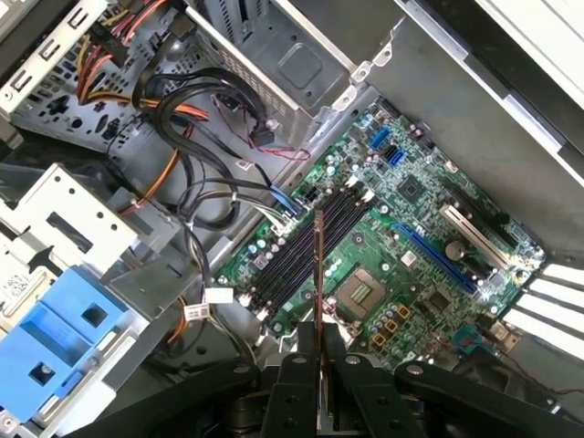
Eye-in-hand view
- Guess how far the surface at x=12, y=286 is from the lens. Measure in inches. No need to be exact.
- 8 inches
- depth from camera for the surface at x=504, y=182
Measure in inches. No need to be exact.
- 13 inches
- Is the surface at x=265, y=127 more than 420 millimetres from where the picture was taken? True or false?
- false
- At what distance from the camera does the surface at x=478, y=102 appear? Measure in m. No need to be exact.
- 0.26 metres
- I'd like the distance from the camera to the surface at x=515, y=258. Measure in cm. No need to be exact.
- 37 centimetres
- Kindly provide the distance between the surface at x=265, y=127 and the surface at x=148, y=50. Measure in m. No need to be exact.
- 0.10 metres
